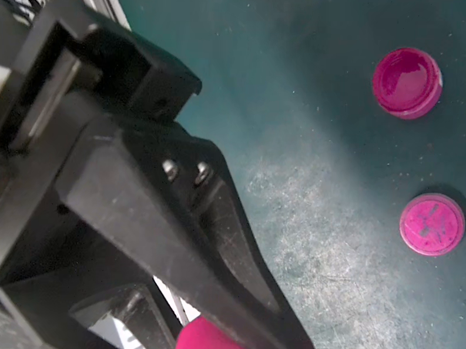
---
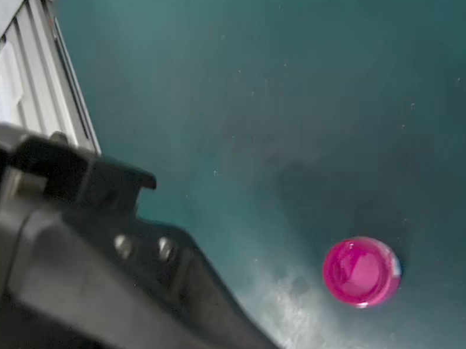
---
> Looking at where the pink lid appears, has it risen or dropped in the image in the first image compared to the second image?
Risen
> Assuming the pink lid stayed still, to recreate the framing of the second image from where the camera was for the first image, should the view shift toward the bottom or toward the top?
Toward the top
